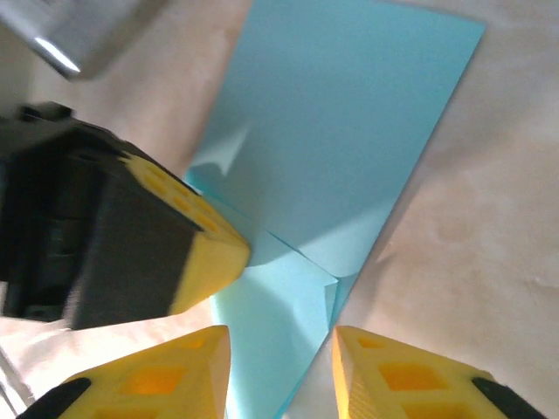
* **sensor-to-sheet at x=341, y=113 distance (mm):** 134
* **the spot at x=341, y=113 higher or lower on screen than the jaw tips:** higher
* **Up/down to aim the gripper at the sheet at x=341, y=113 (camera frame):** up
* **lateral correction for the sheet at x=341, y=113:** right
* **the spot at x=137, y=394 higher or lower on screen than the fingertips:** lower
